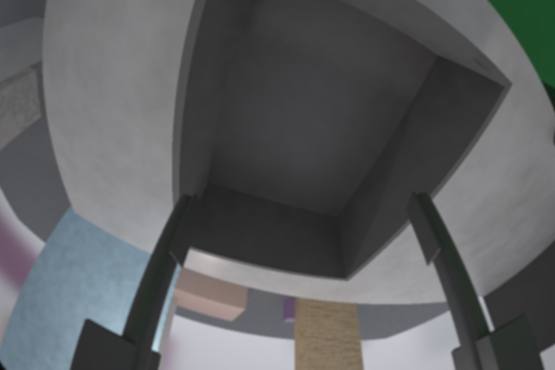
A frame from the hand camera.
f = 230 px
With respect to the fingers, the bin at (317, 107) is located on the right.
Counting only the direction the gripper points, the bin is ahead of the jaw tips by 10.9 cm.
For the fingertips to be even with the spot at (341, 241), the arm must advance 7.2 cm.
